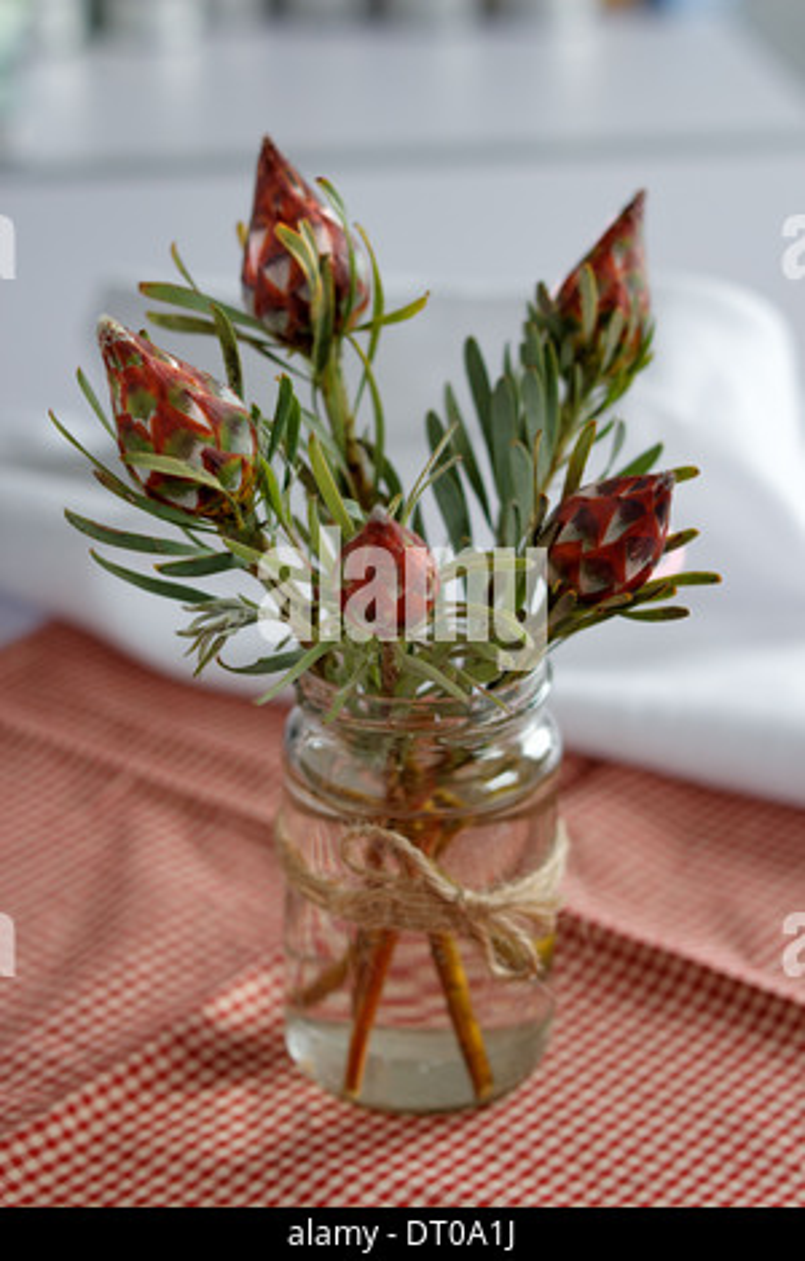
Would the glass mason jar at column 444, row 867 make it through a 4 cm-wide passage?

no

Edge to edge, how wide is the protea flower bud at column 280, row 266? Tell me briefly.

Somewhere near 3.0 cm.

Length of the green needle-like leaf at column 154, row 583 (longest side)? Tell me briefly.

Roughly 3.5 cm at its longest.

